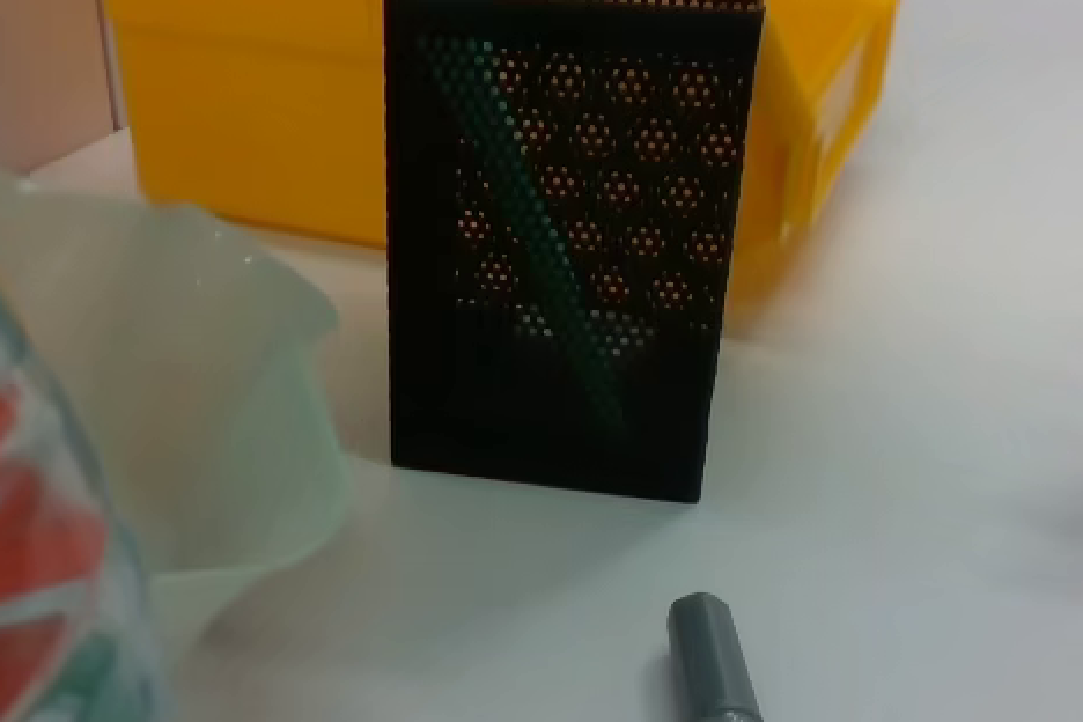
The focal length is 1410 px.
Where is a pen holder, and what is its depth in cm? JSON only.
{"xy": [570, 102], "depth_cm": 27.3}
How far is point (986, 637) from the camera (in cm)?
27.7
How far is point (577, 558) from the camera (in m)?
0.298
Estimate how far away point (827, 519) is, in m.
0.311
